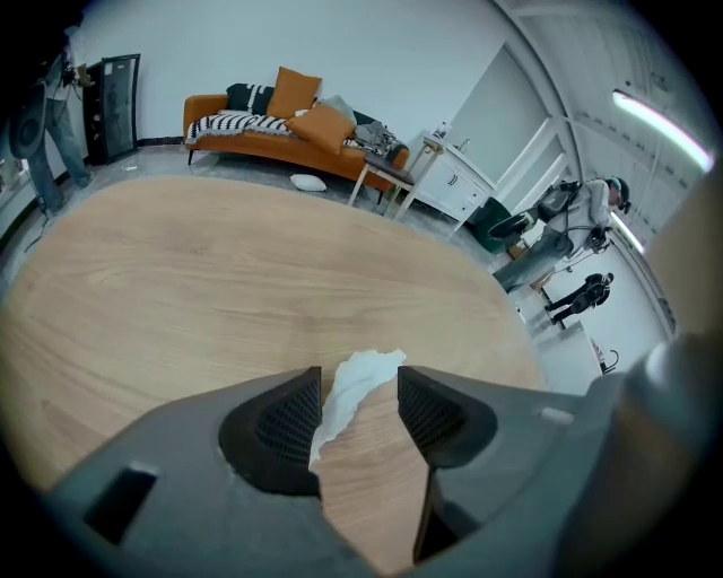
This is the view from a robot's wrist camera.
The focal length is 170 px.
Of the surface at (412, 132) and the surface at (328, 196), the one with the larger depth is the surface at (412, 132).
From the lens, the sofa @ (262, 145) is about 34.6 inches away.
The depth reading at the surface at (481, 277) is 14.8 inches.
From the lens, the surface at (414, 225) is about 62.0 inches away.
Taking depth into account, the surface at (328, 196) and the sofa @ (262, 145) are 24.1 inches apart.
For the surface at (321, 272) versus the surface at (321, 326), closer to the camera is the surface at (321, 326).
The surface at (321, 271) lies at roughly 7.2 inches from the camera.
